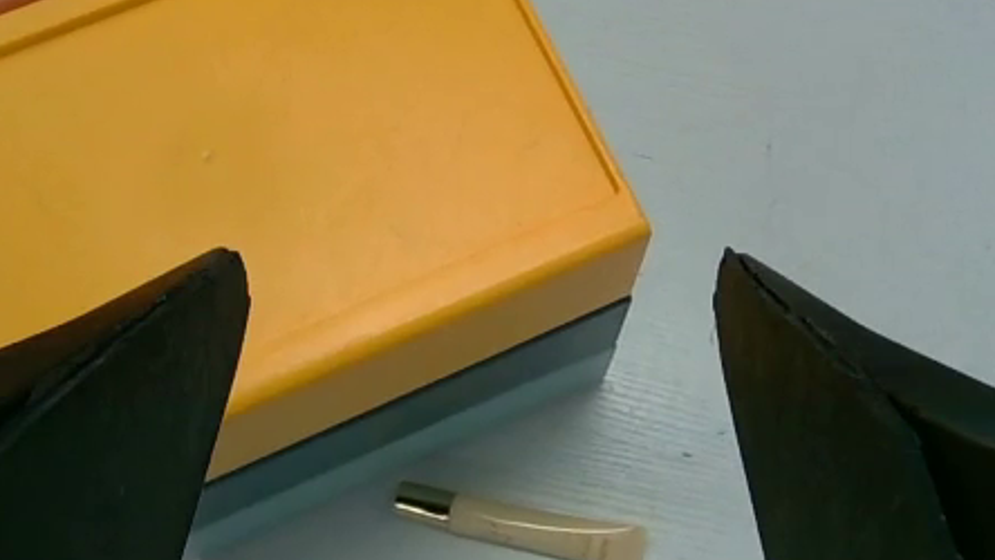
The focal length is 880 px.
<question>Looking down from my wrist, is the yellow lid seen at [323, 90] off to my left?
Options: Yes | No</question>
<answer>Yes</answer>
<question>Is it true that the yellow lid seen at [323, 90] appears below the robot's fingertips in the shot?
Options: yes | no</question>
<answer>no</answer>
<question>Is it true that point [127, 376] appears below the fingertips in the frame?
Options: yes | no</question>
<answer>yes</answer>
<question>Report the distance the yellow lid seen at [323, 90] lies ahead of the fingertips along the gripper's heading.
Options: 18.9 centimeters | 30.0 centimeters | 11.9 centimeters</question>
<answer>11.9 centimeters</answer>
